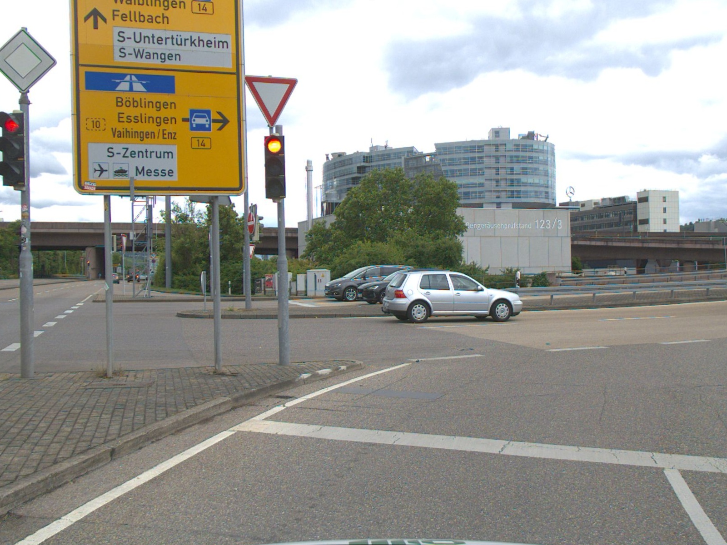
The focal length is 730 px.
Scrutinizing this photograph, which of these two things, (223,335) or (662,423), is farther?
(223,335)

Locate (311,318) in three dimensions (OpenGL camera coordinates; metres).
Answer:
(-1.64, -1.37, -23.00)

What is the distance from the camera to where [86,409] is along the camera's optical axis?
729 cm

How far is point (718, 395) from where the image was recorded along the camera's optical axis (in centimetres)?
875

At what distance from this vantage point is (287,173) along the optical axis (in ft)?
35.6

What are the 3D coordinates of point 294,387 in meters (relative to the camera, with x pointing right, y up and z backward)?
(-0.87, -1.39, -9.32)

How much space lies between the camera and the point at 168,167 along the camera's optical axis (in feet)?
32.7

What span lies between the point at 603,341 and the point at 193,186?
9516 millimetres

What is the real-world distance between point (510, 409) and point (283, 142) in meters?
5.16

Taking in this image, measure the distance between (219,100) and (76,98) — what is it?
6.09ft

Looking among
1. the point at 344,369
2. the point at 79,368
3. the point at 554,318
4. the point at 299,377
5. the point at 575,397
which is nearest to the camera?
the point at 575,397

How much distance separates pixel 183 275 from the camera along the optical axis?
61288 millimetres

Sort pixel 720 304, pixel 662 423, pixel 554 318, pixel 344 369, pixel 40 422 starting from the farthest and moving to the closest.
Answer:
1. pixel 720 304
2. pixel 554 318
3. pixel 344 369
4. pixel 662 423
5. pixel 40 422

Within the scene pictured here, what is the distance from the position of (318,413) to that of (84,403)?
2.42 metres

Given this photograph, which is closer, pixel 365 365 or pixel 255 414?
pixel 255 414

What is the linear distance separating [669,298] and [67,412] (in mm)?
26905

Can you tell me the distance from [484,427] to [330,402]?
199cm

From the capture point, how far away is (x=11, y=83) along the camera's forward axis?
375 inches

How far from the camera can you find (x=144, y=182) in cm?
985

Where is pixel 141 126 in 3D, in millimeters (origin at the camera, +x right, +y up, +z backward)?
(-2995, 1874, -9906)

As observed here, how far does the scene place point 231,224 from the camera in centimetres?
5685

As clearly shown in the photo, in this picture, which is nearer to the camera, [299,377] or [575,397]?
[575,397]

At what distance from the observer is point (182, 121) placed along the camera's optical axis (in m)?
10.0
